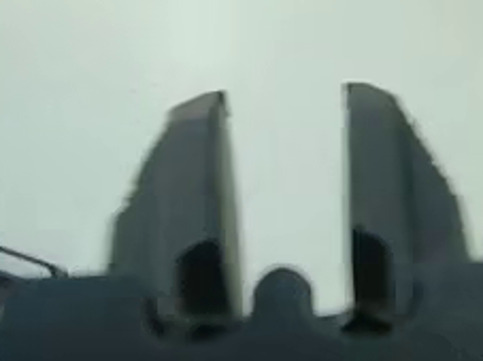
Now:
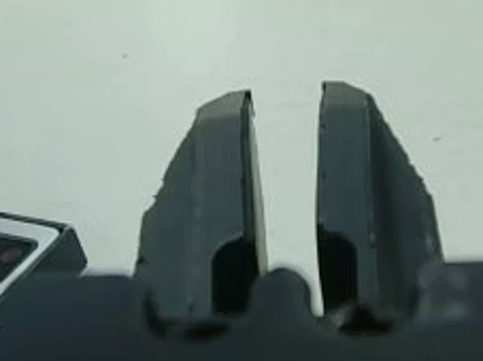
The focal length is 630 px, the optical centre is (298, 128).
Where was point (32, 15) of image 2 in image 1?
[48, 27]
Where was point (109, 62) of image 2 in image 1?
[119, 90]
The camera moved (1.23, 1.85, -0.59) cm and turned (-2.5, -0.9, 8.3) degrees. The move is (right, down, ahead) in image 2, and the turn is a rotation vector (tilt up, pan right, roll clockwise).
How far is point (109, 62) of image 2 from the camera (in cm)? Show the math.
Same point in image 1: (119, 90)
Lens distortion: small
Corrected for the turn = (119, 90) rotated by (2.5, 0.9, -8.3) degrees = (124, 88)
Shift in y = 88 - 62 = 26 px
Pixels from centre = 88 - 128 = -40 px
Depth = (focal length * move down - pixels from centre * move ahead) / shift = (630 * 1.85 - (-40) * (-0.59)) / 26 = (1165.5 - 23.6) / 26 = 1141.9 / 26 = 43.9 cm
